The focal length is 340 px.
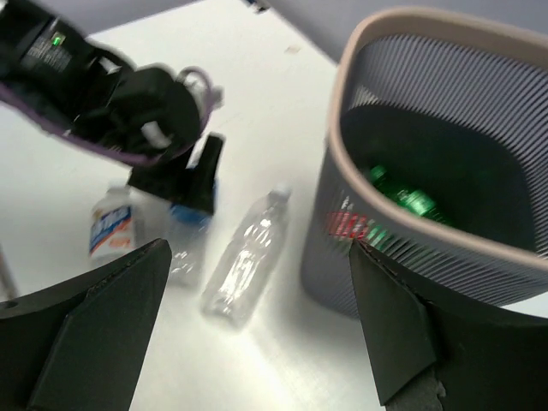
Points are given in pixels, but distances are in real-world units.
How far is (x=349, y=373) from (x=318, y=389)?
46 millimetres

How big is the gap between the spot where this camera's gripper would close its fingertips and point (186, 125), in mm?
196

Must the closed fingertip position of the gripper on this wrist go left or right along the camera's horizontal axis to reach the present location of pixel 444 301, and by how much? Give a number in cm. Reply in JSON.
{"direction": "right", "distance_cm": 4.8}

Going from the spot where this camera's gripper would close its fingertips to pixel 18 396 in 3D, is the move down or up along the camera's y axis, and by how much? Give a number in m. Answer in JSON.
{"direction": "down", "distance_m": 0.021}

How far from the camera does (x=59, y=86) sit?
264 mm

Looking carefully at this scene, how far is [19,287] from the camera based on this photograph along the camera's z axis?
0.452 m

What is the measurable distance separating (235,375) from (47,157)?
0.467 metres

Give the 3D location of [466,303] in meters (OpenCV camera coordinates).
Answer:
(0.047, 0.023, 0.081)

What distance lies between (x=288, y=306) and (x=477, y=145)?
318mm

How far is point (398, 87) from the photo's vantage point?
377 mm

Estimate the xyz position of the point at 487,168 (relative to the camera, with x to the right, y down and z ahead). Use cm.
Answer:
(26.3, -5.2, 40.9)

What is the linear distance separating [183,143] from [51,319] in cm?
25.4

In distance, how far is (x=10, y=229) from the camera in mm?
491

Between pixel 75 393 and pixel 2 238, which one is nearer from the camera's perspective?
pixel 75 393

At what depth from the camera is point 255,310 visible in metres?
0.464

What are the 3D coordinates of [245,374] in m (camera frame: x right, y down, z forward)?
(-0.037, 0.208, 0.423)

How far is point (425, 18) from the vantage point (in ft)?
1.041

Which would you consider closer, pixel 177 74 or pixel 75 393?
pixel 75 393

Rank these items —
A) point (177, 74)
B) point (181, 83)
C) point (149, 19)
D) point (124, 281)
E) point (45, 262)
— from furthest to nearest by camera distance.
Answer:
point (149, 19) → point (177, 74) → point (45, 262) → point (181, 83) → point (124, 281)

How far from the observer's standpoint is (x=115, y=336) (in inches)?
3.93

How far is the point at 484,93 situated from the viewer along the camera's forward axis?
1.183ft

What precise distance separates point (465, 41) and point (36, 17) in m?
0.384

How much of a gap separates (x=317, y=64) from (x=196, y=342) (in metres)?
0.610

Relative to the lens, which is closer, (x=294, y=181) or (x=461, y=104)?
(x=461, y=104)

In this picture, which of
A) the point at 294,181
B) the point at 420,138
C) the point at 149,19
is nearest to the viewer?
the point at 420,138

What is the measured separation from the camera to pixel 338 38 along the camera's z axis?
0.729m

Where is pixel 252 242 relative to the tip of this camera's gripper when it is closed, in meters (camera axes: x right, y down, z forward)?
(-0.027, 0.032, 0.360)
